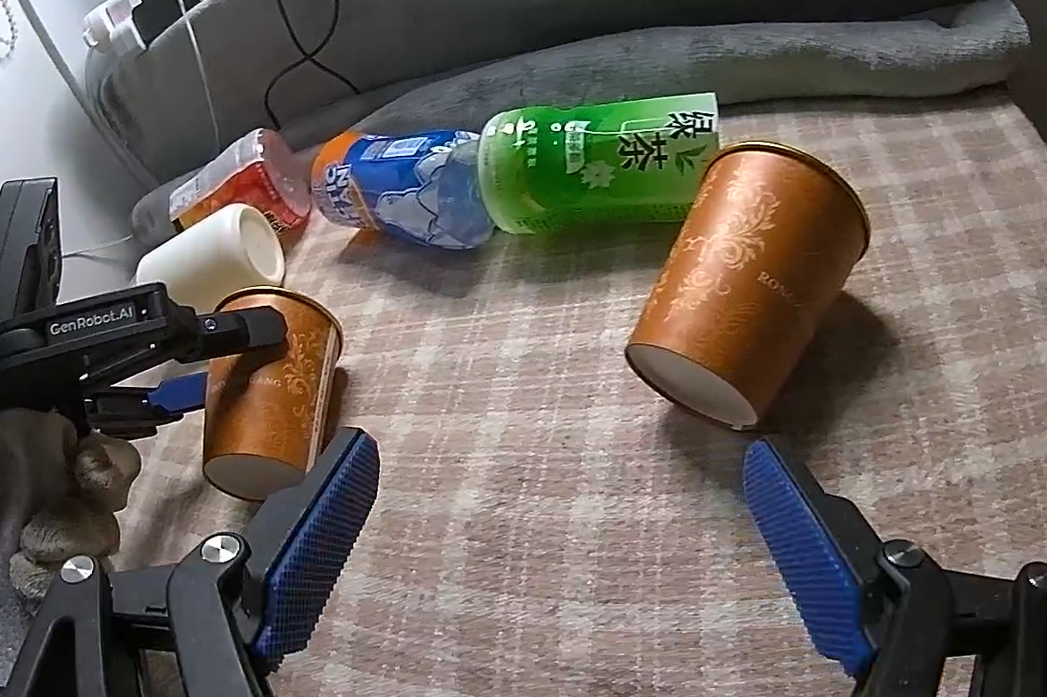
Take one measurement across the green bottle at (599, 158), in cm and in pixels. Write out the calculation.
Physical span ≈ 5.5 cm
Endpoints: (595, 105), (604, 222)
Span in pixels = sqrt((604 - 595)^2 + (222 - 105)^2) = 117 px
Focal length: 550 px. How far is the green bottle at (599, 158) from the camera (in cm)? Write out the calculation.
Distance from the camera = focal length * physical span / span in pixels = 550 * 5.5 / 117 = 25.9 cm
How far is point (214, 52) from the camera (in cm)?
38.5
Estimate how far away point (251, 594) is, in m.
0.064
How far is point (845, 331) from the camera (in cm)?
19.4
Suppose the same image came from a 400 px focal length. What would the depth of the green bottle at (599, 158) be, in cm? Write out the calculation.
Distance from the camera = focal length * physical span / span in pixels = 400 * 5.5 / 117 = 18.8 cm
